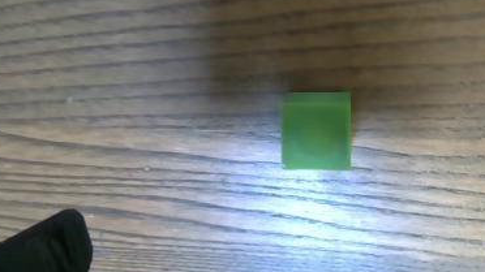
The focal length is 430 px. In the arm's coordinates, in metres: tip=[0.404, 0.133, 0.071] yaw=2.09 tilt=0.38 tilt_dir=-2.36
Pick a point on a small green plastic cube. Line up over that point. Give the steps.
Small green plastic cube: pixel (316, 130)
Spot straight below the gripper: (311, 166)
Error right in the picture: about 0.001 m
Error up in the picture: about 0.013 m
Picture right, in the arm's axes = (cos(yaw), sin(yaw)) = (cos(2.09), sin(2.09)) = (-0.496, 0.868)
Picture up, in the arm's axes = (-sin(yaw), cos(yaw)) = (-0.868, -0.496)
Move = error right * picture right + error up * picture up = 0.001 * (-0.496, 0.868) + 0.013 * (-0.868, -0.496) = (-0.012, -0.006) m
Goal = tip + move = (0.404, 0.133) + (-0.012, -0.006) = (0.392, 0.127) m
Length of the move = sqrt((-0.012)^2 + (-0.006)^2) = 0.013 m
Lined up before moving (within 0.02 m)? 0.013 < 0.02, so yes
